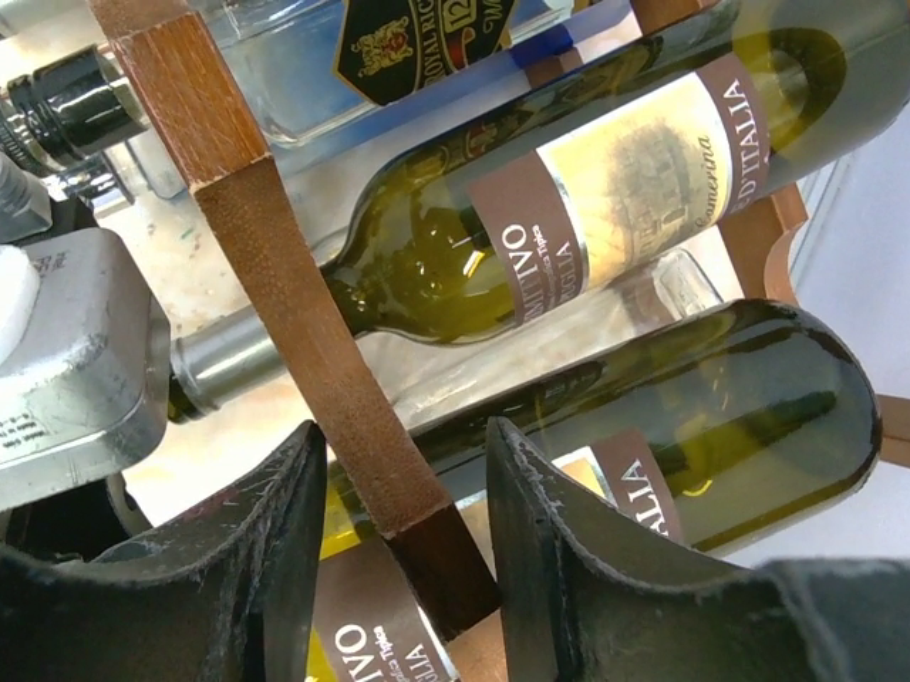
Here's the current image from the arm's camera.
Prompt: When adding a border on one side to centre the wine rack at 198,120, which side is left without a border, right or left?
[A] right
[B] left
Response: A

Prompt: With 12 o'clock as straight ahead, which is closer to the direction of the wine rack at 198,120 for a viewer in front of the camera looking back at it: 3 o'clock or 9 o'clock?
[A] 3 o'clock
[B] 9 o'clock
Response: A

